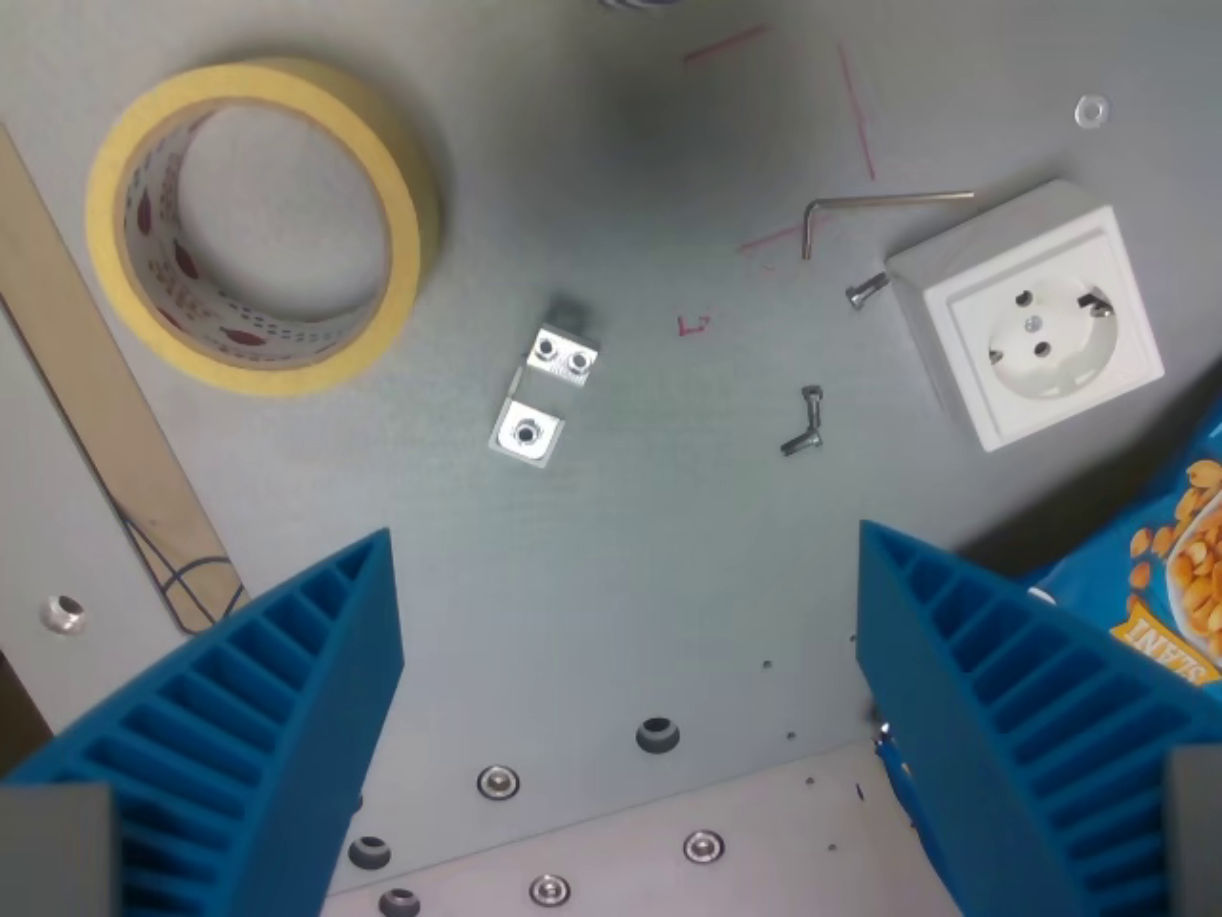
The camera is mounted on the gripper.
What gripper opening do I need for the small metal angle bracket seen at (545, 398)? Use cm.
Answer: 1.9 cm
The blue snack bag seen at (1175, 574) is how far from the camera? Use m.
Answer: 0.403 m
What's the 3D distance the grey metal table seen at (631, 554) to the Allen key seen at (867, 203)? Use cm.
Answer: 15.4 cm
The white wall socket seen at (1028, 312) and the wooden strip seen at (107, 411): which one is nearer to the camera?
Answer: the white wall socket
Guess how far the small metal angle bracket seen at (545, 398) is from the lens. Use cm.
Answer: 39.1 cm
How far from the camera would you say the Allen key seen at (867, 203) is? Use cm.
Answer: 39.2 cm
